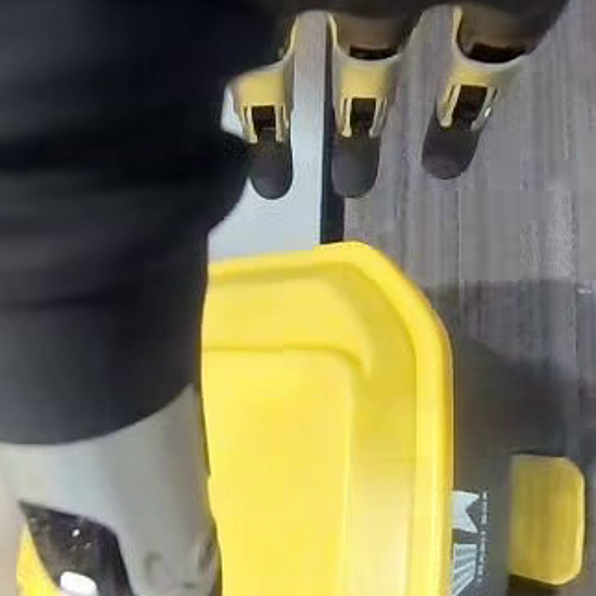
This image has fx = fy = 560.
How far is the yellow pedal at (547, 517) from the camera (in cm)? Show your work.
Actual size ≈ 12.2 cm
Opposite edges: (547, 456), (547, 583)
Size in the image = 583 - 456 = 127 px
Depth = focal length · actual size / size in the image = 560 · 12.2 / 127 = 53.8 cm
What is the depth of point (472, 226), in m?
0.72
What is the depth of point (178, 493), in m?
0.07
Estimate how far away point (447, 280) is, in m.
0.72
